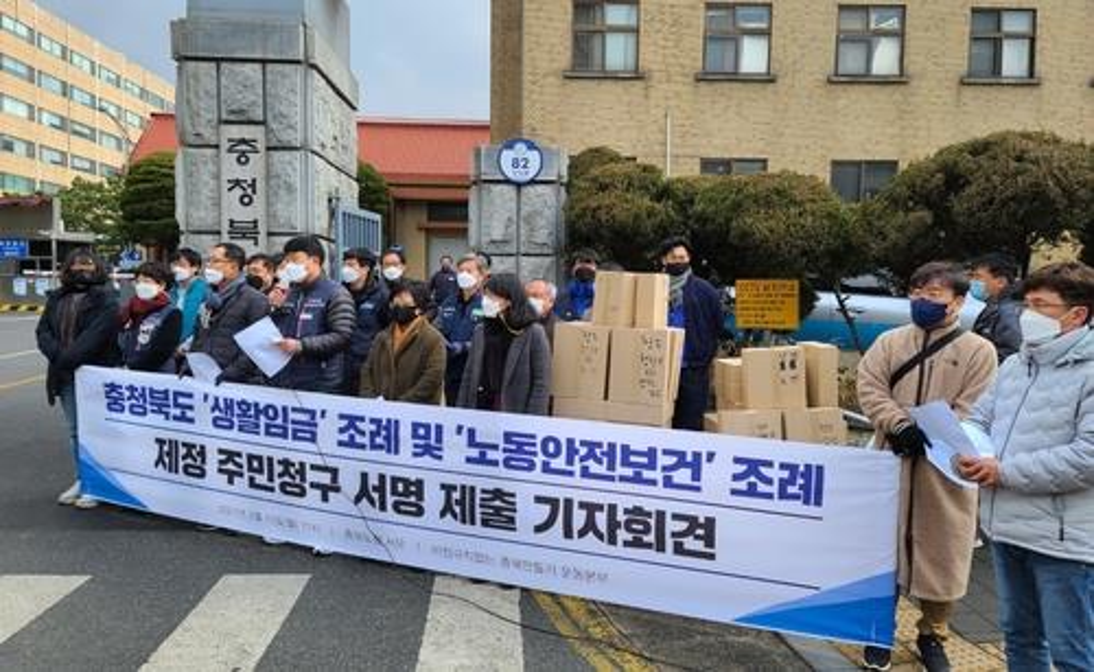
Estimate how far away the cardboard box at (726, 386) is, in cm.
548.4
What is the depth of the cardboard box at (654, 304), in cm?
549.6
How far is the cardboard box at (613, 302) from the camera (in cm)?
557.8
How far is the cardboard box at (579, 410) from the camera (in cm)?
559.0
